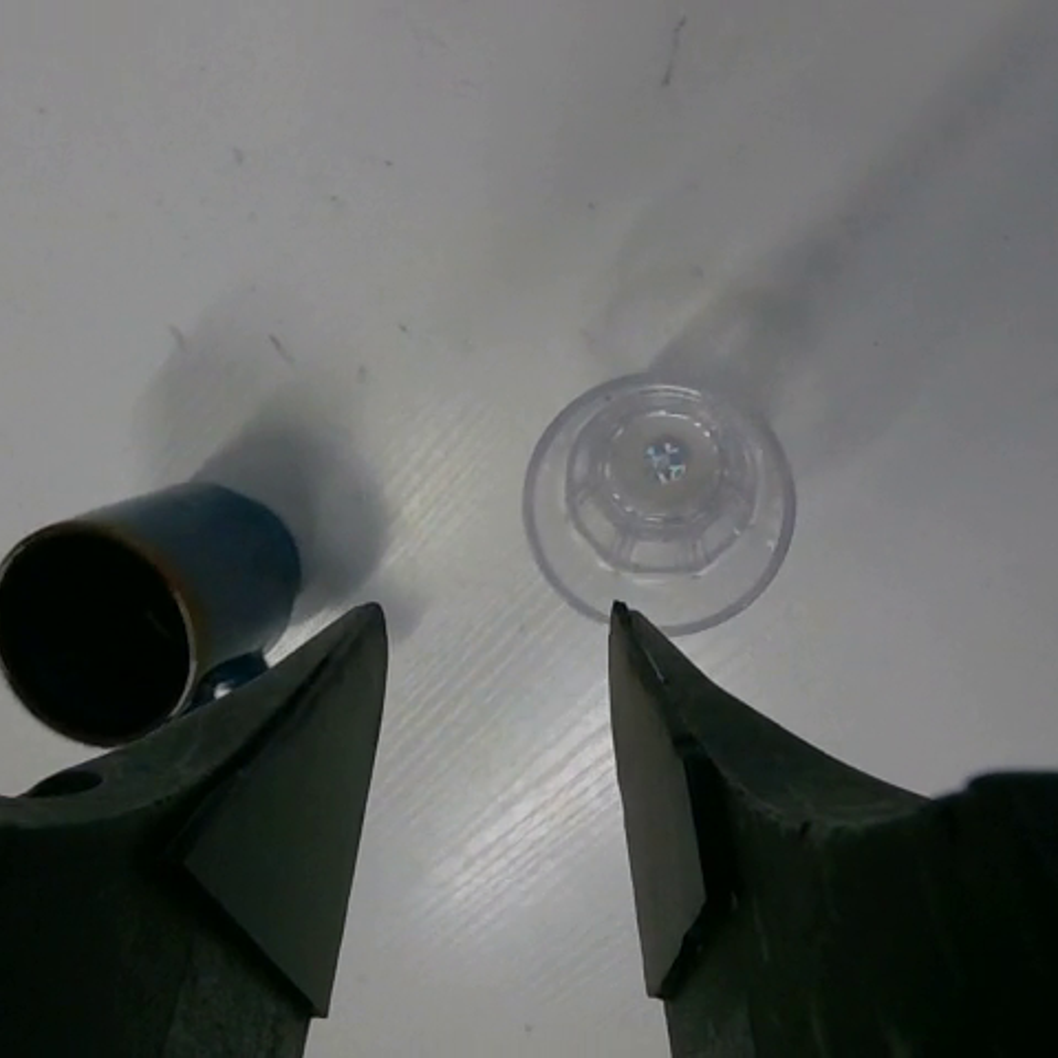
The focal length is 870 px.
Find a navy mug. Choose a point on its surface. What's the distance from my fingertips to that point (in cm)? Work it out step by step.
Where the fingertips would meet: at (493, 631), depth ≈ 14.9 cm
Navy mug: at (137, 607), depth ≈ 28.0 cm
Forward = object depth - fingertip depth = 28.0 - 14.9 = 13.1 cm
Right of the fingertips ≈ -12.1 cm
Down from the fingertips ≈ 0.9 cm
Straight-line distance = sqrt(forward^2 + right^2 + down^2) = sqrt(13.1^2 + (-12.1)^2 + 0.9^2) = 17.9 cm
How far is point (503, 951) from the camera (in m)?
0.321
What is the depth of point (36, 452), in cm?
30.8
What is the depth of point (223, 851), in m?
0.072
